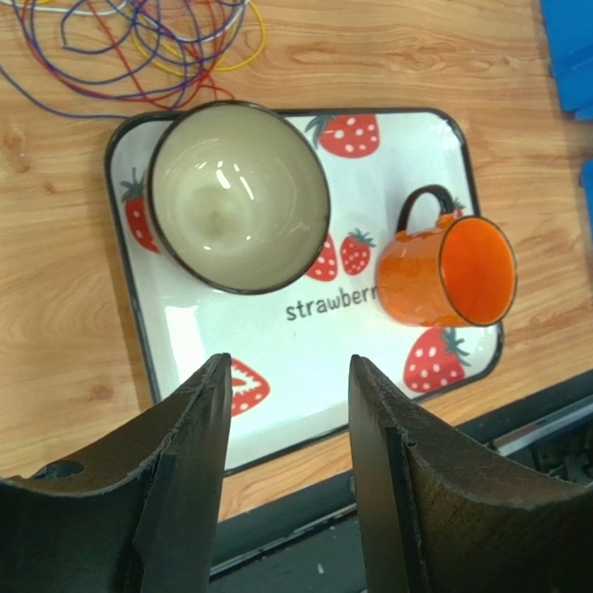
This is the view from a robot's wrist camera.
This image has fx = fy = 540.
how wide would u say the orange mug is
roughly 0.11 m
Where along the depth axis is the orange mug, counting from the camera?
The orange mug sits about 0.43 m away.
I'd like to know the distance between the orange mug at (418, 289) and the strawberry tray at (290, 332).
~0.11 m
